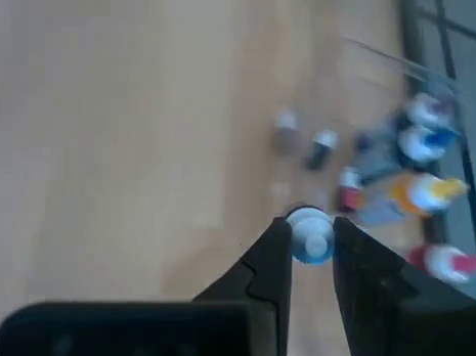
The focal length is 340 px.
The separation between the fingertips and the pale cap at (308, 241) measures 0.8 centimeters.
